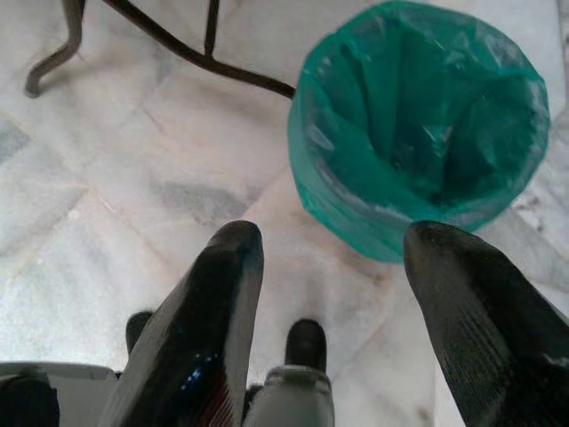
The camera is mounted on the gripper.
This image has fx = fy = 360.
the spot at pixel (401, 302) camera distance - 64 centimeters
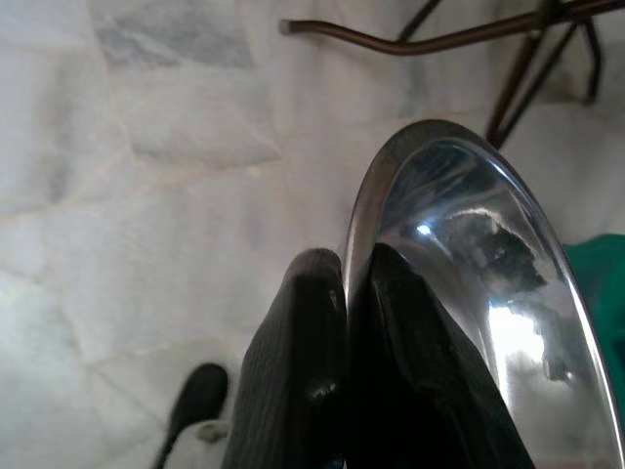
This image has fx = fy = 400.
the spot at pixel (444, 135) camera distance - 14 centimeters
